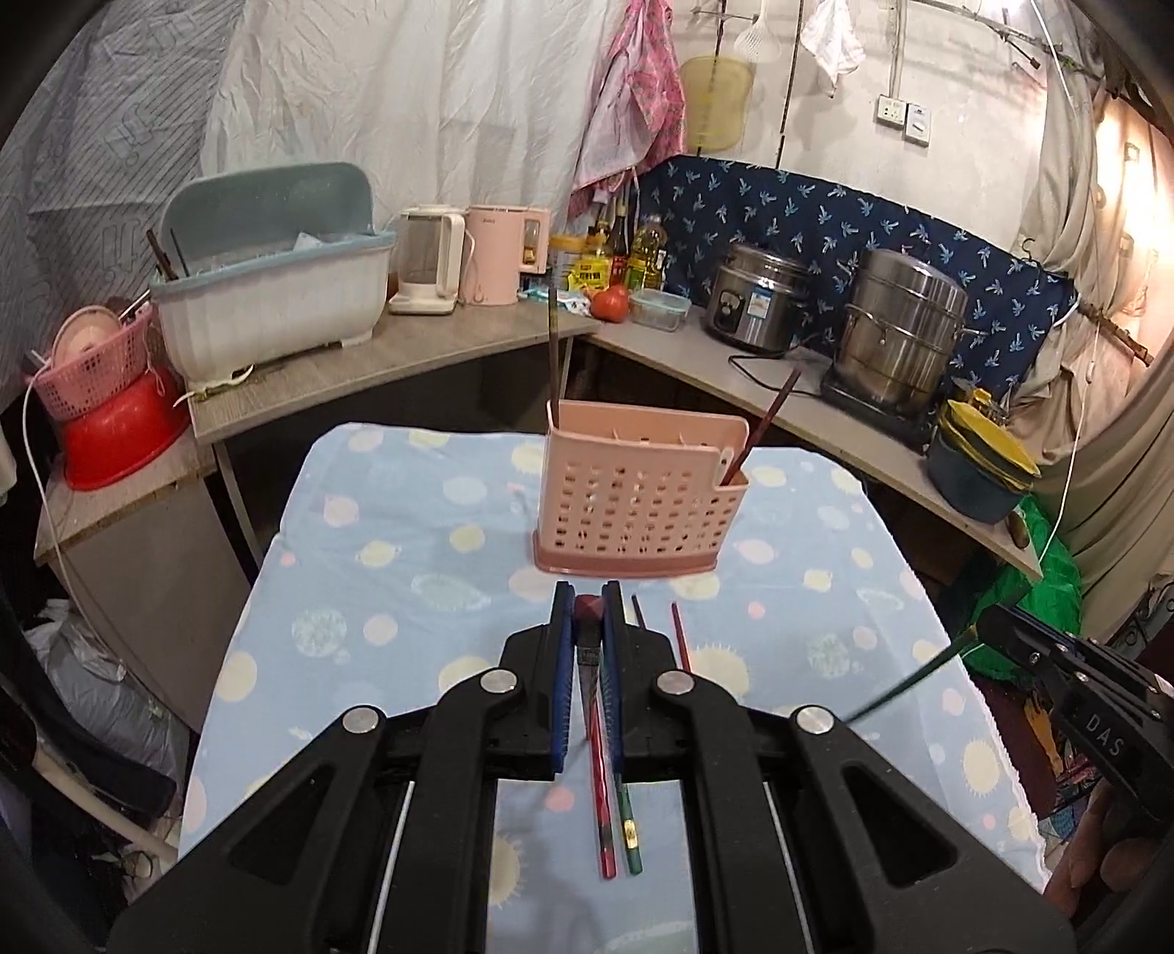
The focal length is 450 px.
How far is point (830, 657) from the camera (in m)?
0.358
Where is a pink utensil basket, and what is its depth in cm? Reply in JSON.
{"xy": [633, 501], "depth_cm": 37.6}
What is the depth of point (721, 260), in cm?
103.1
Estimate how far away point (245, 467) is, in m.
0.540
